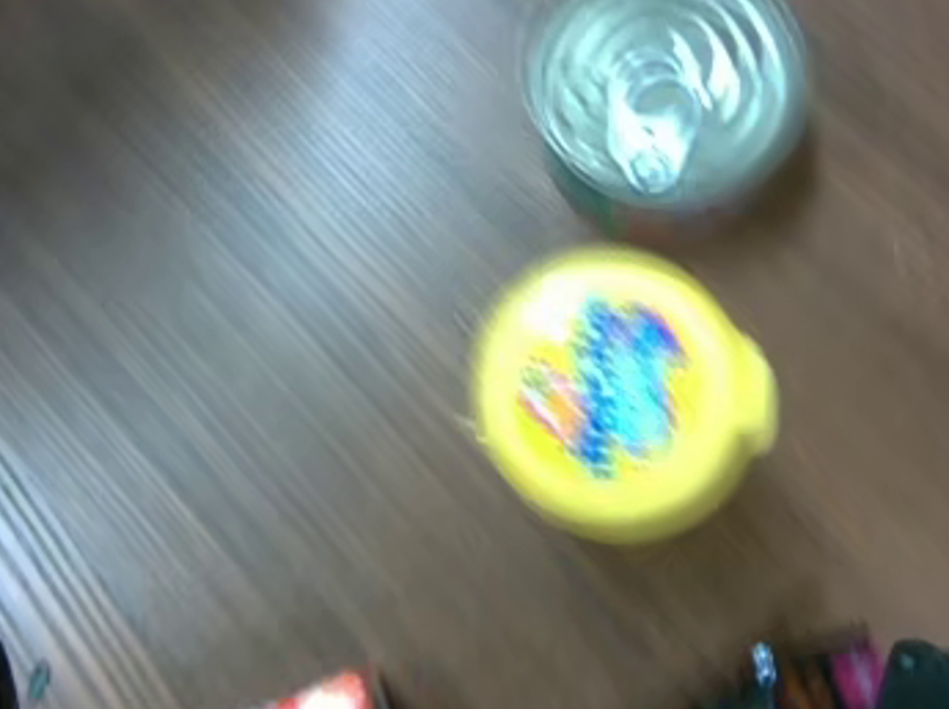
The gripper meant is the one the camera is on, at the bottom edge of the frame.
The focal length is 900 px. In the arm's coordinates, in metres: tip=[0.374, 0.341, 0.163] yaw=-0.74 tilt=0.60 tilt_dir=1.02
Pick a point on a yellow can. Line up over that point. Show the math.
Yellow can: at (623, 380)
Spot straight below the gripper: (522, 567)
Error right in the image ≈ 0.024 m
Error up in the image ≈ 0.042 m
Image right, in the arm's axes = (cos(yaw), sin(yaw)) = (cos(-0.74), sin(-0.74)) = (0.738, -0.674)
Image up, in the arm's axes = (-sin(yaw), cos(yaw)) = (0.674, 0.738)
Move = error right × image right + error up × image up = 0.024 × (0.738, -0.674) + 0.042 × (0.674, 0.738) = (0.046, 0.015) m
New position = tip + move = (0.374, 0.341) + (0.046, 0.015) = (0.420, 0.356) m
Length of the move = √(0.046² + 0.015²) = 0.048 m
Lined up already (within 0.02 m)? 0.048 ≥ 0.02, so no
